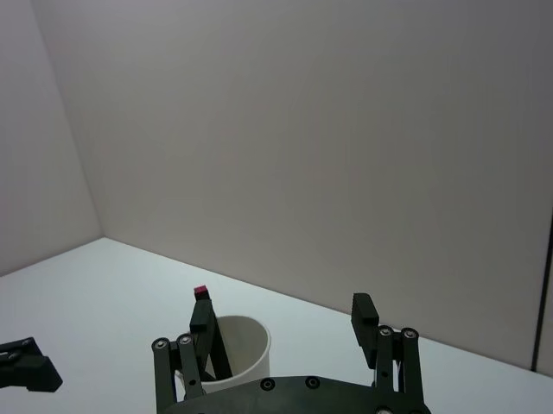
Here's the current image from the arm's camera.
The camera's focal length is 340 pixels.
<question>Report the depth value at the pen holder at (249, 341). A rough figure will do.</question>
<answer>approx. 346 mm</answer>
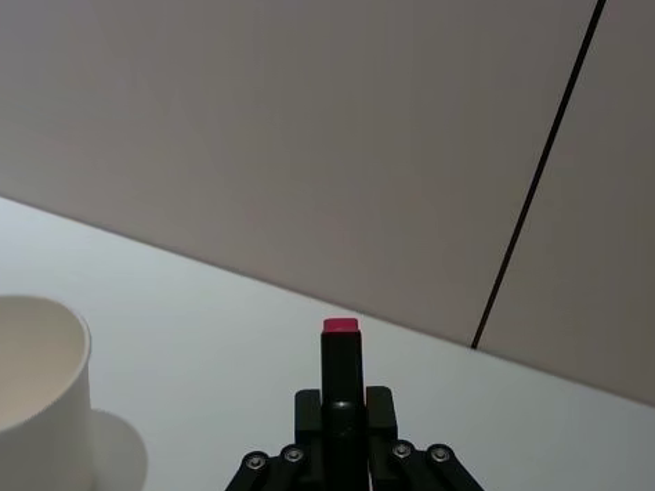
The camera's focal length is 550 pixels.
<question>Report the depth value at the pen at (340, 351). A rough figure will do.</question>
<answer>approx. 169 mm</answer>
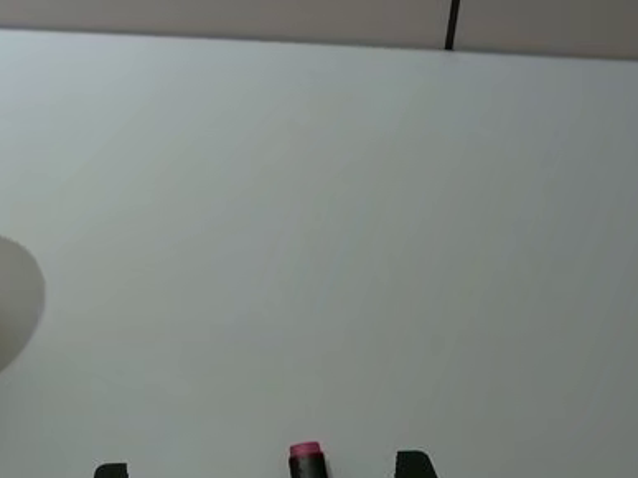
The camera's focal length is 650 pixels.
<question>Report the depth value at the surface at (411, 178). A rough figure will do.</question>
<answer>approx. 357 mm</answer>
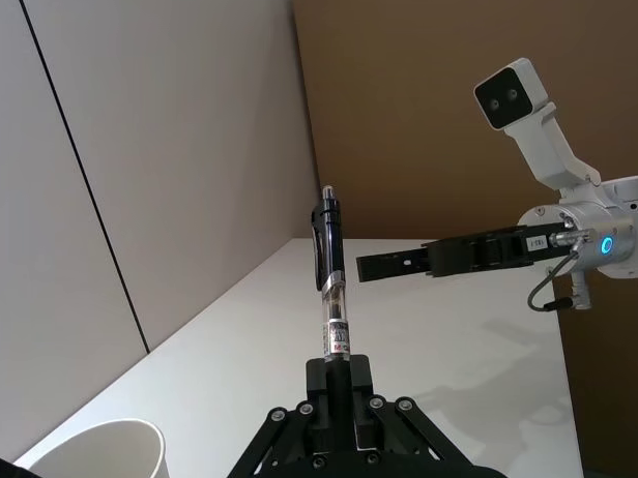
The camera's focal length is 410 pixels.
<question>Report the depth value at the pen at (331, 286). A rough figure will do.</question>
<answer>approx. 192 mm</answer>
